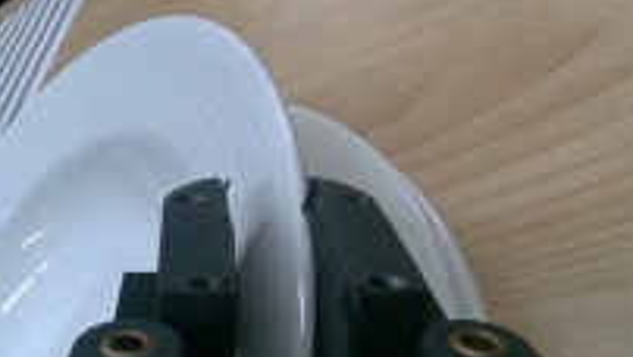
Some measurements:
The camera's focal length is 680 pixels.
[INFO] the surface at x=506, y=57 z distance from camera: 21.7 cm
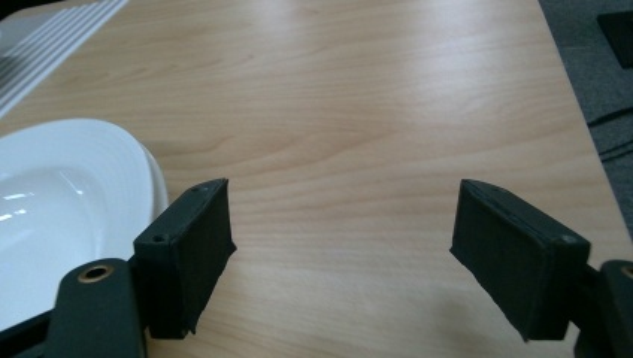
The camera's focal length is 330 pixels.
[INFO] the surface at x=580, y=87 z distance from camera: 114.7 cm
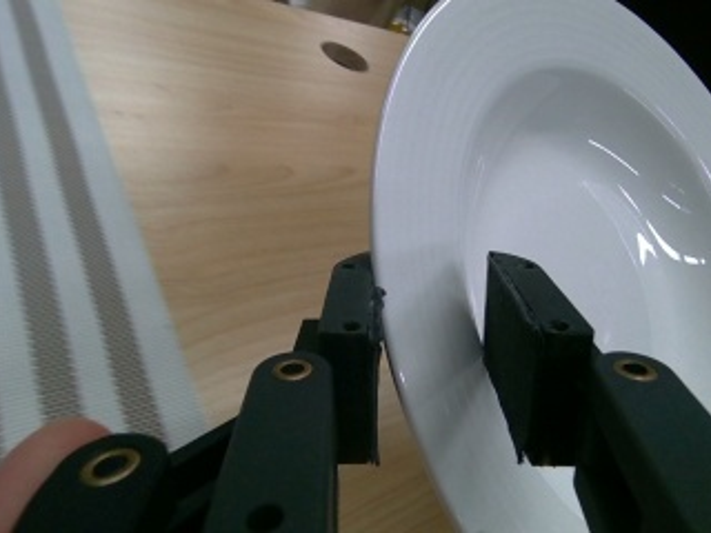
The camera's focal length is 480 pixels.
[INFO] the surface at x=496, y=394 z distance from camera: 9.2 cm
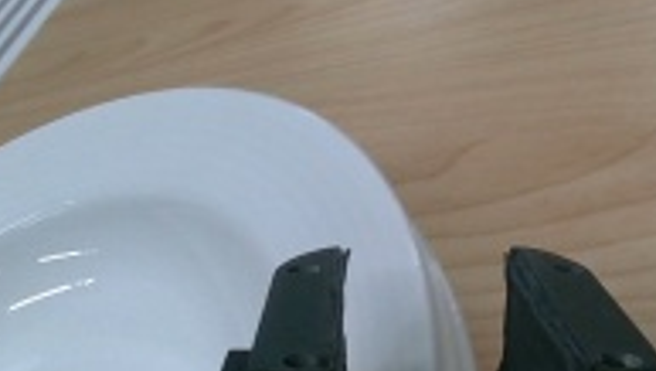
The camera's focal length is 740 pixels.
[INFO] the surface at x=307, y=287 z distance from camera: 9.2 cm
